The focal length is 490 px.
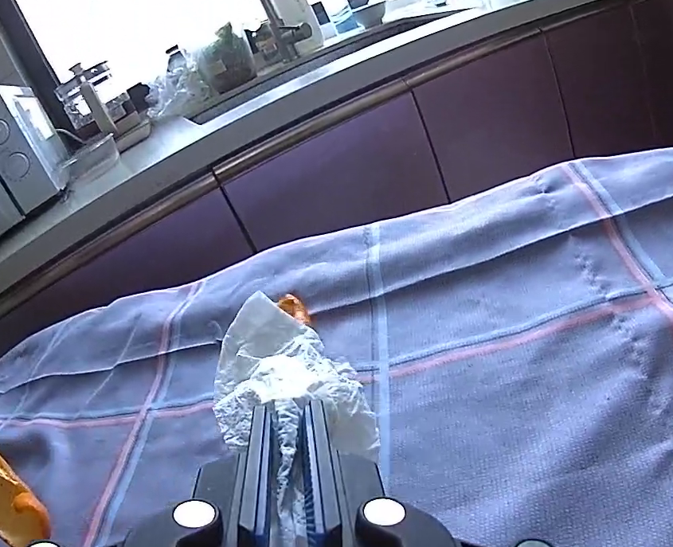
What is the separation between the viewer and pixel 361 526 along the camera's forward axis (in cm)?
7.3

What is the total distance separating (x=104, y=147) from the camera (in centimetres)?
82.7

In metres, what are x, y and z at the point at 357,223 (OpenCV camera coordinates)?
(0.034, -0.080, 0.781)

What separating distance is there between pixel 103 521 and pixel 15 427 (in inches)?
6.58

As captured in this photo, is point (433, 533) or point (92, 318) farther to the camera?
point (92, 318)

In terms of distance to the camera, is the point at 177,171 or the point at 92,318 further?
the point at 177,171

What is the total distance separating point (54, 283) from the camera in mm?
629

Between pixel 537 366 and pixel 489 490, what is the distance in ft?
0.231

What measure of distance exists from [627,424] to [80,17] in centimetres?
140.9

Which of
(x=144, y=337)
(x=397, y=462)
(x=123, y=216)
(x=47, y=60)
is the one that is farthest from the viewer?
(x=47, y=60)

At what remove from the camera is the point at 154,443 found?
0.280 metres

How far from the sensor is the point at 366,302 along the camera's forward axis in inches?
12.55

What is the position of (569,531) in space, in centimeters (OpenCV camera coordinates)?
(9.1, 9.5, 15.1)

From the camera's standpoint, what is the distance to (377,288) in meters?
0.323

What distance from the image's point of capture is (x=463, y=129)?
2.612 feet

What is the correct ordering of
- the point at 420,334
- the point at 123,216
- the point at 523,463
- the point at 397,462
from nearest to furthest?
the point at 523,463
the point at 397,462
the point at 420,334
the point at 123,216

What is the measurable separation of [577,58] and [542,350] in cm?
87.7

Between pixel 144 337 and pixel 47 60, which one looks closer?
pixel 144 337

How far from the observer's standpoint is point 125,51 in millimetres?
1132

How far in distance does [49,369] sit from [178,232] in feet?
1.085

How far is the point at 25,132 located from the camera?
0.722 meters

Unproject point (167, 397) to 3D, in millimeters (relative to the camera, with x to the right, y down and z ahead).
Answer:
(-115, 85, 315)

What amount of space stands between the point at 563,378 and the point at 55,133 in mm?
1100
